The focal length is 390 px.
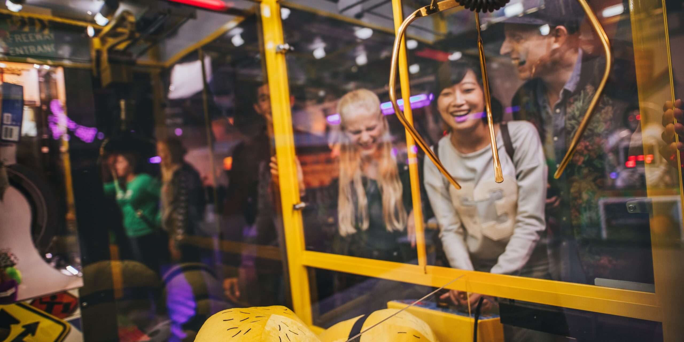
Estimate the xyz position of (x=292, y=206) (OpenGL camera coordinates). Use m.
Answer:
(-0.27, -0.20, -2.16)

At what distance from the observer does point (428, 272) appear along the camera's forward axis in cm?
165

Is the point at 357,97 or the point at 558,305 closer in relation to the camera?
the point at 558,305

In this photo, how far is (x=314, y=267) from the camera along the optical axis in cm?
214

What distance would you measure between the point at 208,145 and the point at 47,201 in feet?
2.47

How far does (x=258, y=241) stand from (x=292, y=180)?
1.30 ft

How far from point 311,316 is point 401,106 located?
4.17 ft

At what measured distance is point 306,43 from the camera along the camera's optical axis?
82.0 inches

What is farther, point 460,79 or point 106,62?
point 106,62

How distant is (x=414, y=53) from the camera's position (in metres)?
1.64

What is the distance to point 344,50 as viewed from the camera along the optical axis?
193cm

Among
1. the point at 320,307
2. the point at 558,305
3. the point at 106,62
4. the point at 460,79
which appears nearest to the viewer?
the point at 558,305

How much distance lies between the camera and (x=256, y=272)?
86.4 inches

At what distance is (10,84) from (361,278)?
5.50 feet

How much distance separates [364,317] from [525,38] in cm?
113

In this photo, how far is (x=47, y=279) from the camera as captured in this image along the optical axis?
5.19 feet

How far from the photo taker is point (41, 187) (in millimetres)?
1587

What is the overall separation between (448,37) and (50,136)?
1.67 metres

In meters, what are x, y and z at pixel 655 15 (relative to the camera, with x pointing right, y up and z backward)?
(0.90, 0.45, -1.12)

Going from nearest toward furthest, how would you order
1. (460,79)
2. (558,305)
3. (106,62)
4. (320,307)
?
(558,305), (460,79), (106,62), (320,307)

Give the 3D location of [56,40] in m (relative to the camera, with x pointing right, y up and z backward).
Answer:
(-1.22, 0.56, -1.66)

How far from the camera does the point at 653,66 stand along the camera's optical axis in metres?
1.13
